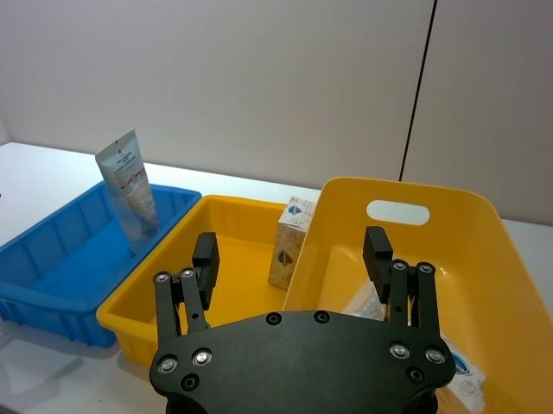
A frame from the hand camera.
Based on this photo, what's the distance between the surface at column 416, row 368 and the spot at column 129, row 178?
Answer:
39.4 centimetres
In this photo, does the surface at column 416, row 368 lie less than 6 centimetres from the point the shot was taken from? Write 1 for yes and 0 for no.
Answer:
0
Ranking the surface at column 227, row 154 and the surface at column 1, row 272 by distance from the camera, which comes out farther?
Answer:
the surface at column 227, row 154
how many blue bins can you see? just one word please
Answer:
one
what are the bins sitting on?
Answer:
a white tabletop
Do you think the spot at column 129, row 178 or the surface at column 493, row 303 is closer to the camera?
Answer:
the surface at column 493, row 303
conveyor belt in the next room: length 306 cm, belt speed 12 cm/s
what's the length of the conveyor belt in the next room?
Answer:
306 cm
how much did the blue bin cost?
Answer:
i can't tell the price of the blue bin from a photo.
